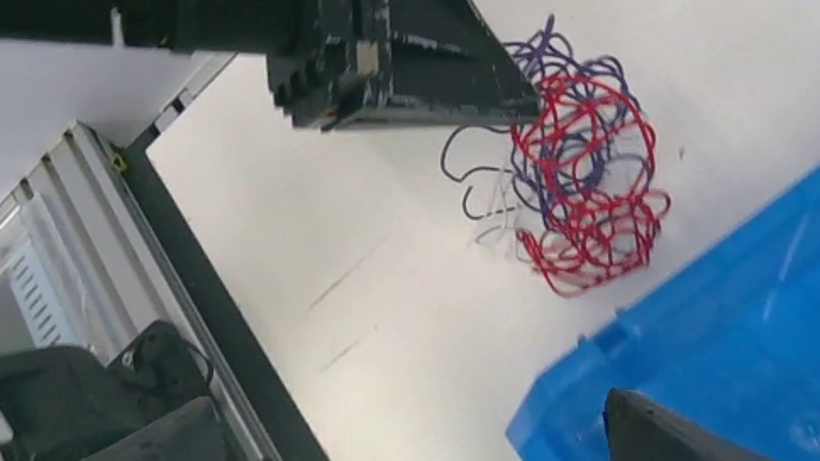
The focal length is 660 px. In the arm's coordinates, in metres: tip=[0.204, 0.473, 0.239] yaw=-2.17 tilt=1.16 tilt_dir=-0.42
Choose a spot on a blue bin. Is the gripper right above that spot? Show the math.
Blue bin: pixel (803, 339)
Spot straight below the gripper: (562, 450)
Offset right in the image ≈ 0.111 m
Offset up in the image ≈ 0.053 m
Image right, in the arm's axes = (cos(yaw), sin(yaw)) = (cos(-2.17), sin(-2.17)) = (-0.564, -0.826)
Image up, in the arm's axes = (-sin(yaw), cos(yaw)) = (0.826, -0.564)
Move = offset right × image right + offset up × image up = 0.111 × (-0.564, -0.826) + 0.053 × (0.826, -0.564) = (-0.019, -0.122) m
New position = tip + move = (0.204, 0.473) + (-0.019, -0.122) = (0.185, 0.351) m
Length of the move = √((-0.019)² + (-0.122)²) = 0.123 m
Lined up (within 0.02 m)? 0.123 ≥ 0.02, so no
